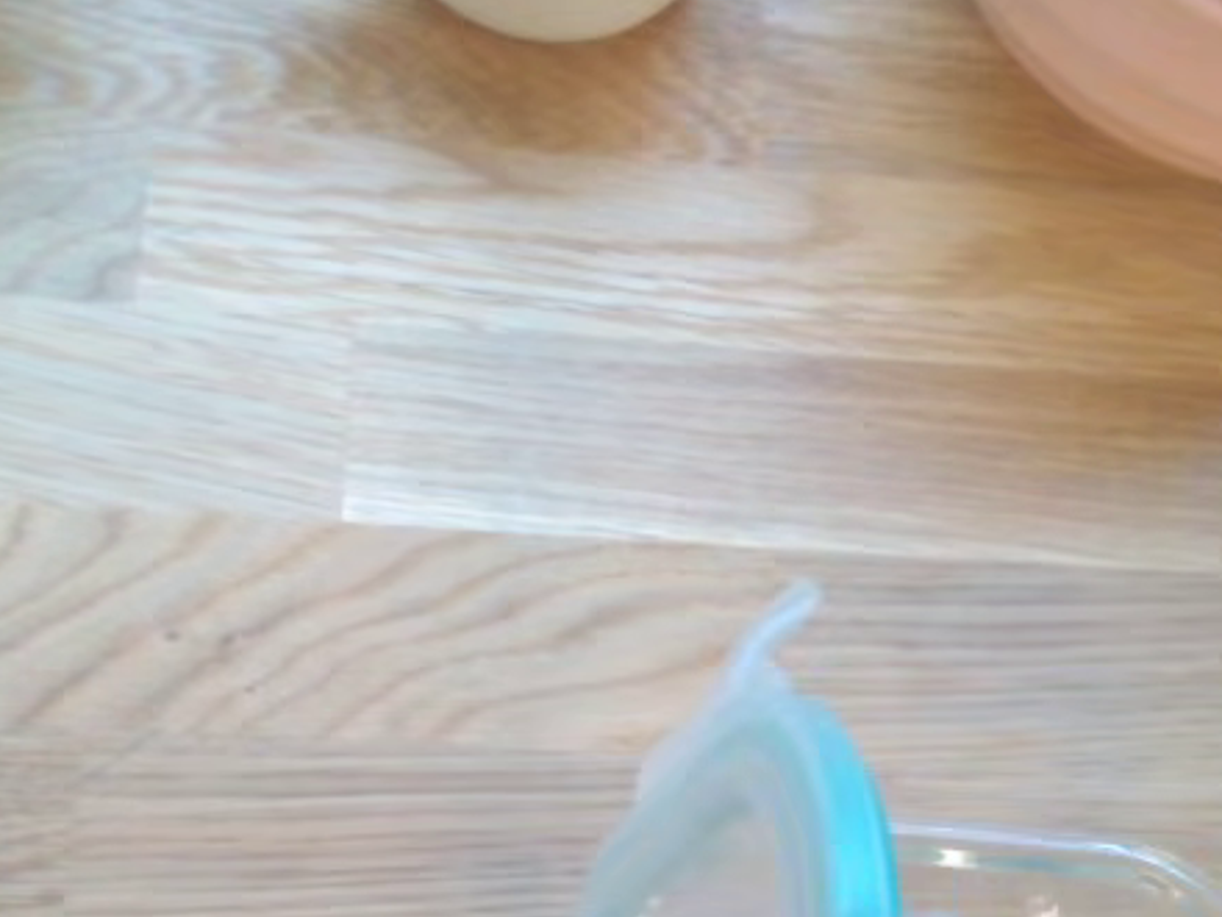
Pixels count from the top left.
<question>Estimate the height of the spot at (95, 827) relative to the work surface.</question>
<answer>It's 0 mm up.</answer>
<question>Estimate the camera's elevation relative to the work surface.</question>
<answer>It's 344 mm up.</answer>
